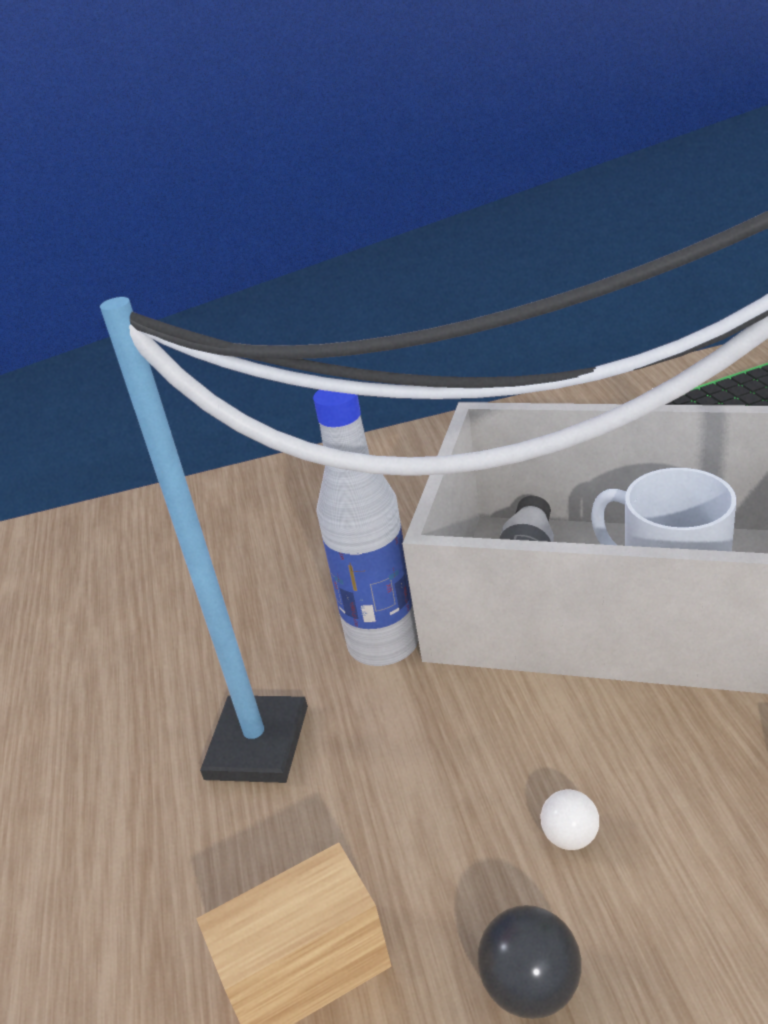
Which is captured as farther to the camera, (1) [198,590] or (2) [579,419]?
(2) [579,419]

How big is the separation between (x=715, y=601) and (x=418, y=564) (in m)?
0.207

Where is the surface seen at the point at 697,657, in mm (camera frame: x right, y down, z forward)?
(224, 104, 695)

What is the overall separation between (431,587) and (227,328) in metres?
2.714

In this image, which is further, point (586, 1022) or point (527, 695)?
point (527, 695)

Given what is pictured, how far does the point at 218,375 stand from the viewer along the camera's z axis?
3011 millimetres

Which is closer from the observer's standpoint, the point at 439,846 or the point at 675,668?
the point at 439,846

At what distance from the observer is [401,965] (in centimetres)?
57.3

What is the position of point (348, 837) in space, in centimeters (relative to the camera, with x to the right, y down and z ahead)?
(-2.4, 21.7, 65.0)

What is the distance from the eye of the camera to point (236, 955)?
524mm

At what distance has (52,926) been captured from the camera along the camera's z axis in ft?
2.059

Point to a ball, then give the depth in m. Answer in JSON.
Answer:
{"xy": [569, 819], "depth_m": 0.599}

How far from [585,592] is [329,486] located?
0.196m

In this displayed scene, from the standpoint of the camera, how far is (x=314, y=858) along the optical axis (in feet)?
1.858

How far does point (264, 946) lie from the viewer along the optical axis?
1.726ft

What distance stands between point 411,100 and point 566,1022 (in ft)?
11.489

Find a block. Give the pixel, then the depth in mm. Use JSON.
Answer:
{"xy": [296, 940], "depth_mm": 526}

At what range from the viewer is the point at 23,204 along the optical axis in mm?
3042

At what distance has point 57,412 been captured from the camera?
2963 mm
